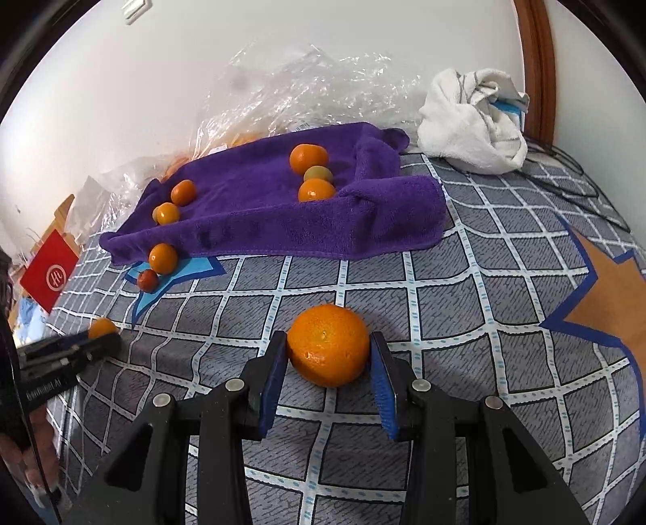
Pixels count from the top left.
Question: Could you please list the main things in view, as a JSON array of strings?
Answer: ["large orange", "small round fruits", "purple towel", "white cloth", "clear plastic bag", "checked tablecloth", "black gripper jaws", "black cable", "red card"]

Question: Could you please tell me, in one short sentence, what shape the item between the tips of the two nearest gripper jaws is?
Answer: It is round, like a ball.

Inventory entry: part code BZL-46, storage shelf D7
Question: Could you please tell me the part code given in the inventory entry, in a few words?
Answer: BZL-46

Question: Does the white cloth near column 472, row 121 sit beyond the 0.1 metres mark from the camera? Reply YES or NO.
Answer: YES.

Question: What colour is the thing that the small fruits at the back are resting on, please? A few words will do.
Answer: Deep purple

